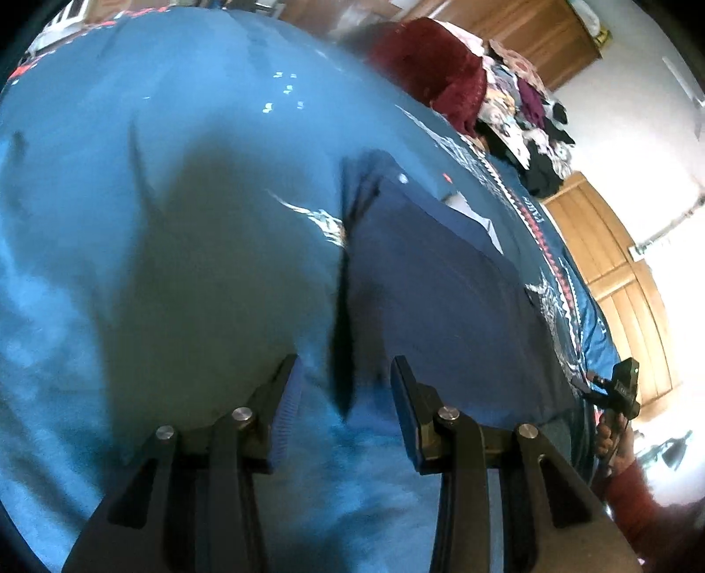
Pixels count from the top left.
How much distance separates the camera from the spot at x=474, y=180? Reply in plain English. I'd estimate 26.0 inches.
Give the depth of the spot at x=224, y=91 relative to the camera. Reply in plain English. It's roughly 7.3 inches from the lens.
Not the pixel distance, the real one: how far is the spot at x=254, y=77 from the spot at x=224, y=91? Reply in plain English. Straight line: 3.0 inches.
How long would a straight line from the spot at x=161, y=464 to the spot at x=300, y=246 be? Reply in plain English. Straight line: 5.6 inches.
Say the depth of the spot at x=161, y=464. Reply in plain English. I'd say 1.8 inches.
